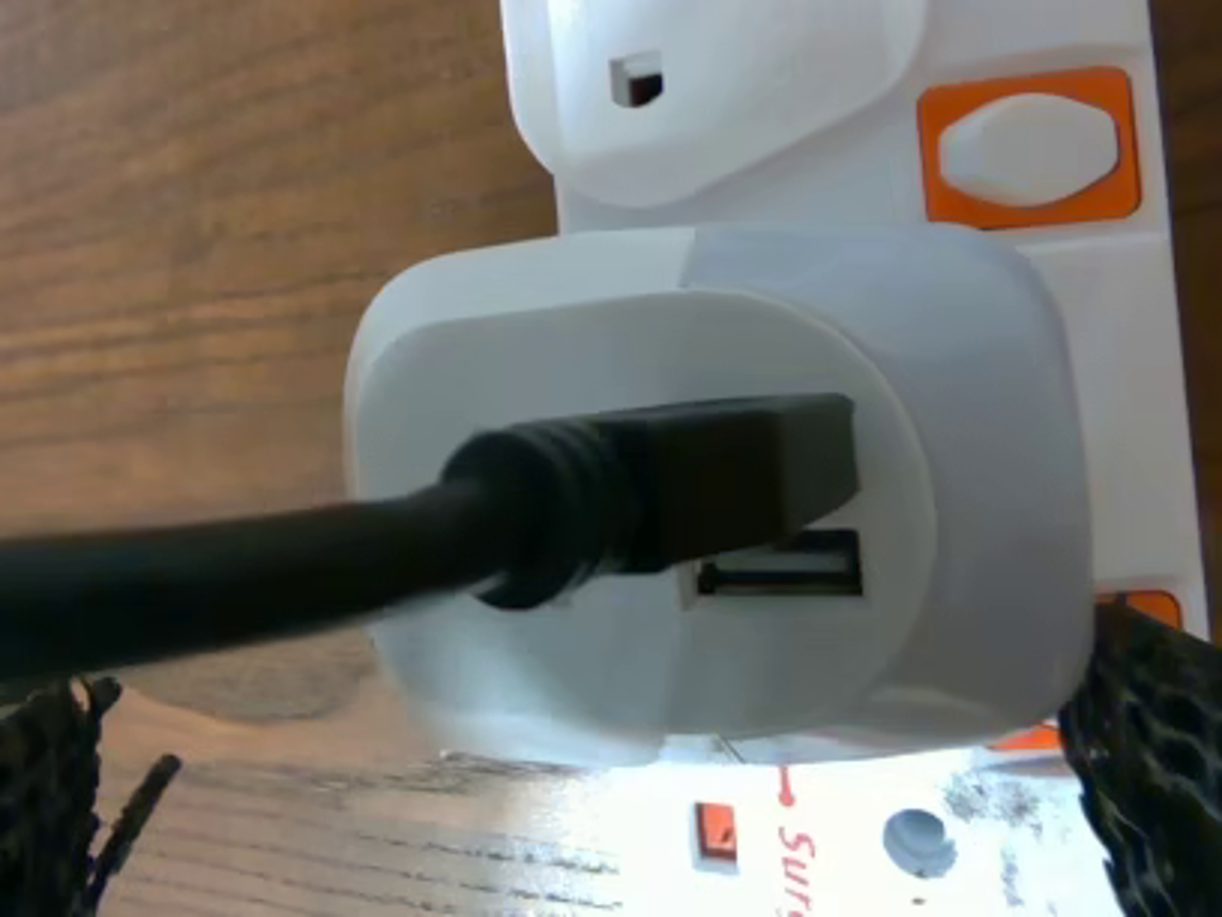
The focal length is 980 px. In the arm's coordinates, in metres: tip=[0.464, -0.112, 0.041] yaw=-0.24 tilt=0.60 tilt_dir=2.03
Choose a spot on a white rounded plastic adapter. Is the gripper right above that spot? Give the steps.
White rounded plastic adapter: at (894, 316)
Where the gripper would land: (540, 730)
Offset right in the image ~ 0.033 m
Offset up in the image ~ 0.039 m
Image right, in the arm's axes = (cos(yaw), sin(yaw)) = (cos(-0.24), sin(-0.24)) = (0.971, -0.238)
Image up, in the arm's axes = (-sin(yaw), cos(yaw)) = (0.238, 0.971)
Move = offset right * image right + offset up * image up = 0.033 * (0.971, -0.238) + 0.039 * (0.238, 0.971) = (0.041, 0.030) m
Goal = tip + move = (0.464, -0.112) + (0.041, 0.030) = (0.505, -0.082) m
Length of the move = sqrt(0.041**2 + 0.030**2) = 0.051 m
Lined up (within 0.02 m)? 0.051 >= 0.02, so no
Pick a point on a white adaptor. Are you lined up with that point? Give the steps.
White adaptor: at (828, 19)
Where the gripper would land: (540, 730)
Offset right in the image ~ 0.024 m
Offset up in the image ~ 0.073 m
Image right, in the arm's axes = (cos(yaw), sin(yaw)) = (cos(-0.24), sin(-0.24)) = (0.971, -0.238)
Image up, in the arm's axes = (-sin(yaw), cos(yaw)) = (0.238, 0.971)
Move = offset right * image right + offset up * image up = 0.024 * (0.971, -0.238) + 0.073 * (0.238, 0.971) = (0.041, 0.065) m
Goal = tip + move = (0.464, -0.112) + (0.041, 0.065) = (0.505, -0.047) m
Length of the move = sqrt(0.041**2 + 0.065**2) = 0.077 m
Lined up (within 0.02 m)? 0.077 >= 0.02, so no
